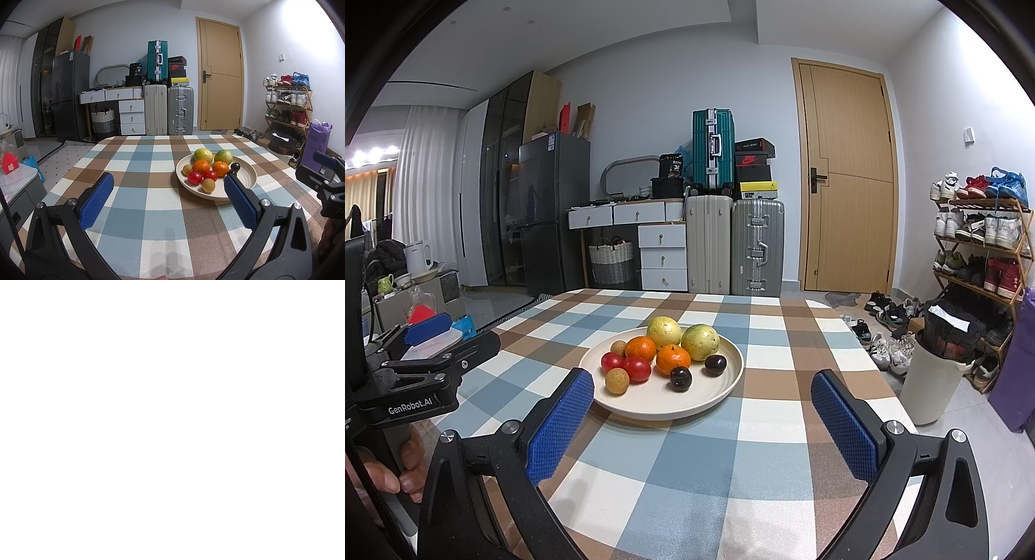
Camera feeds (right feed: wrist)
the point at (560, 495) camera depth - 0.14 m
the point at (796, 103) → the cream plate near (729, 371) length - 2.44 m
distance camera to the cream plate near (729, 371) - 0.32 m
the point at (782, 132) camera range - 1.88 m
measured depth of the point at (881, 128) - 1.65 m
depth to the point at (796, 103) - 1.75 m
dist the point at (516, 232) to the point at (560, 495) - 2.82 m
